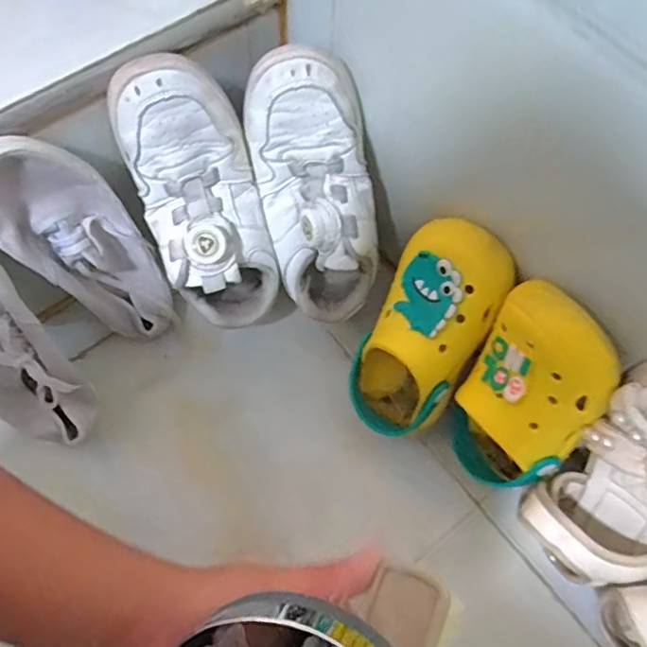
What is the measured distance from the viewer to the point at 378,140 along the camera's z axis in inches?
16.61

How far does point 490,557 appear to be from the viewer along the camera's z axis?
1.445 feet

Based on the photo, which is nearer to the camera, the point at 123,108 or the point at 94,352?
the point at 123,108

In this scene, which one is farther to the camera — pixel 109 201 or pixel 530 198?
pixel 109 201

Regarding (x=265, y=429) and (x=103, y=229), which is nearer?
(x=103, y=229)

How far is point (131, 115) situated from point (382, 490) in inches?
13.29

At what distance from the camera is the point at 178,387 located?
1.546ft

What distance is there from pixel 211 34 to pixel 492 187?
0.216 m

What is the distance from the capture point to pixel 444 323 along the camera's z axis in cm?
37.8

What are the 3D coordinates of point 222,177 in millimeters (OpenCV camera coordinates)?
(-71, -103, 407)

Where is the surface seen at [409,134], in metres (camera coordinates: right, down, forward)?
(0.060, -0.131, 0.402)

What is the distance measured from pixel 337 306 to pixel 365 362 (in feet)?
0.167

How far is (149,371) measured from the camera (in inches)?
19.24

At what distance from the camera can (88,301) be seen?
441 millimetres

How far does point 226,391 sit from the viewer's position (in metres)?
0.480

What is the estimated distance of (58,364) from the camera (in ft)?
1.373

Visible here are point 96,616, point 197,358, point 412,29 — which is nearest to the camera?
point 96,616

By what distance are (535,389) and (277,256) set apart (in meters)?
0.213

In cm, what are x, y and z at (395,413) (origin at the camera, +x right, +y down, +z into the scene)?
(5.7, 7.2, 45.9)

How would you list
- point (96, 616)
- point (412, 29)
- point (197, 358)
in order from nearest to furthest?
point (96, 616), point (412, 29), point (197, 358)

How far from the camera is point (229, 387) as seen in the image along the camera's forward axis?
48.0cm

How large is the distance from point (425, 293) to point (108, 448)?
0.278 m

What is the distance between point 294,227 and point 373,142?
8.5cm
